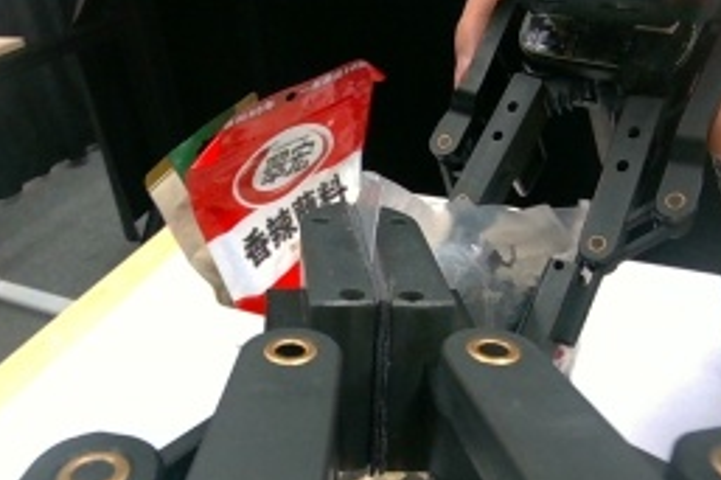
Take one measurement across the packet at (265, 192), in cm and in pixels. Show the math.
Real span ≈ 17.2 cm
Edge pixels: (218, 267), (350, 62)
Apparent span = √((350 - 218)² + (267 - 62)²) = 244 px
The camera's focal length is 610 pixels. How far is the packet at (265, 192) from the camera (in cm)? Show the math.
Distance = focal length · real span / apparent span = 610 · 17.2 / 244 = 43.0 cm
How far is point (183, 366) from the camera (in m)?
0.509
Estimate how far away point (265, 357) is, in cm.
7.6
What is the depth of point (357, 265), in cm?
9.5
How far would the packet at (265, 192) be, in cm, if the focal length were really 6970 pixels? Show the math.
Distance = focal length · real span / apparent span = 6970 · 17.2 / 244 = 491.3 cm
